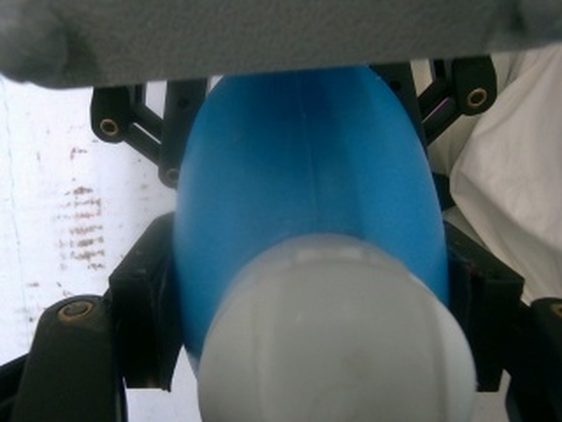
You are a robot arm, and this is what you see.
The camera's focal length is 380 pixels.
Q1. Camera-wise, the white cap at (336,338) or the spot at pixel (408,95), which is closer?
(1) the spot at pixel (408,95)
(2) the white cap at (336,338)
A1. 2

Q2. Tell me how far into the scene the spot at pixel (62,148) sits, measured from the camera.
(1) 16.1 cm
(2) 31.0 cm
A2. 2

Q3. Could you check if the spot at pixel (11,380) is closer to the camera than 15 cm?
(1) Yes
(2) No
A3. 1

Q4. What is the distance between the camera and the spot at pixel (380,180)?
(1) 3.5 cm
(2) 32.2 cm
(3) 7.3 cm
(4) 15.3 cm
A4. 3

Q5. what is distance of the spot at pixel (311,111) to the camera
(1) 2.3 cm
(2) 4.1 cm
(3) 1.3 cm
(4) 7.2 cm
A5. 4

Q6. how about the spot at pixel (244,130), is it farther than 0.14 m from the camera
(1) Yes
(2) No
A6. 2

